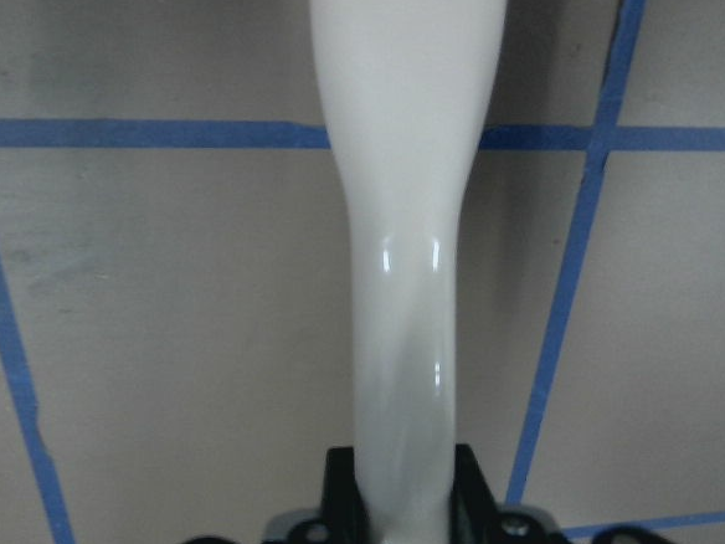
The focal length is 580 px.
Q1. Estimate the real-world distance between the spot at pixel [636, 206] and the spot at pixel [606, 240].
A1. about 2 cm

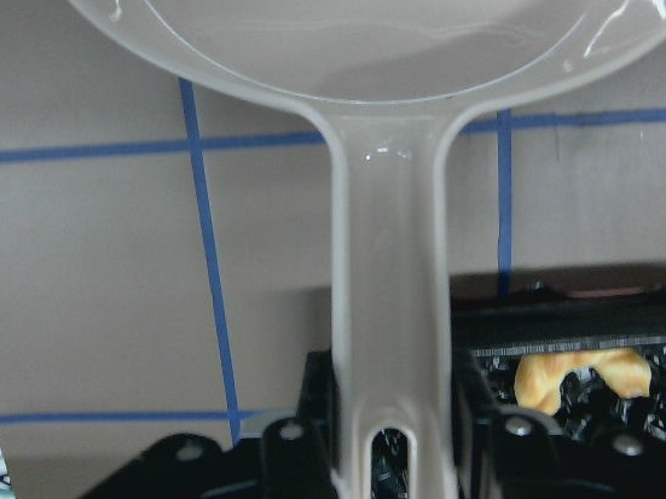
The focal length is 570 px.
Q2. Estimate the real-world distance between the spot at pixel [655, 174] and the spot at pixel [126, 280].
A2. about 43 cm

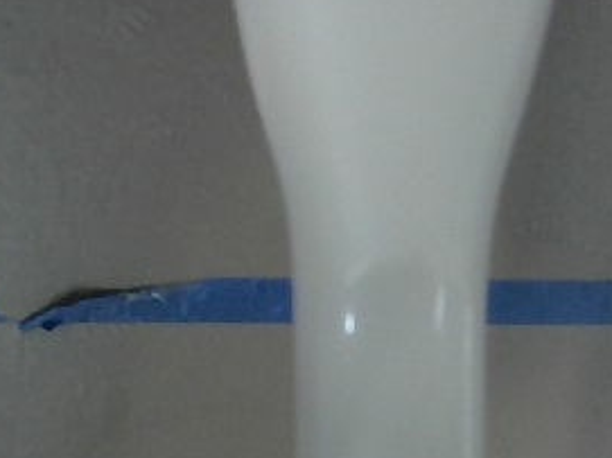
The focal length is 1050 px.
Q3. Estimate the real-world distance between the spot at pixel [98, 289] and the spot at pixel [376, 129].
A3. about 9 cm

